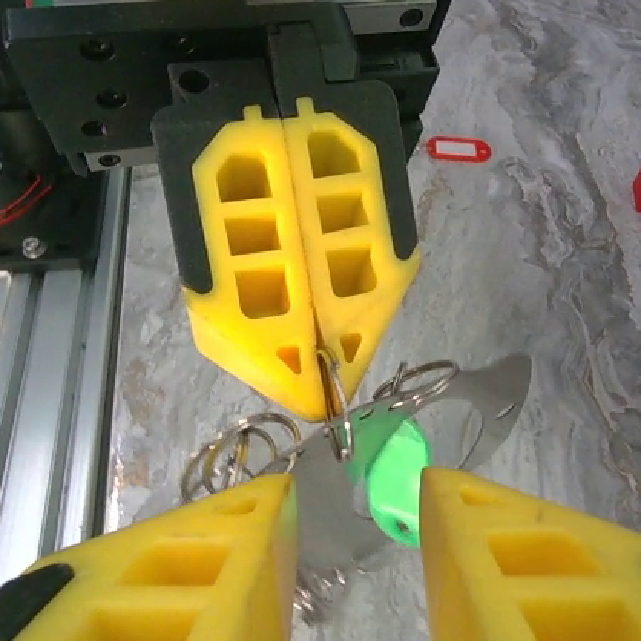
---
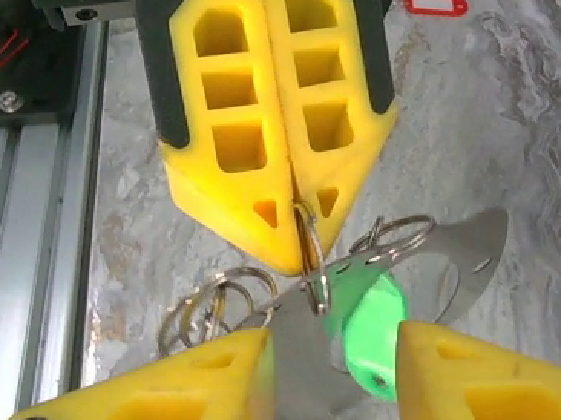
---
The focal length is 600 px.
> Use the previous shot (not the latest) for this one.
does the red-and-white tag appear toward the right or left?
Right
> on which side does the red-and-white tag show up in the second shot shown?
Right
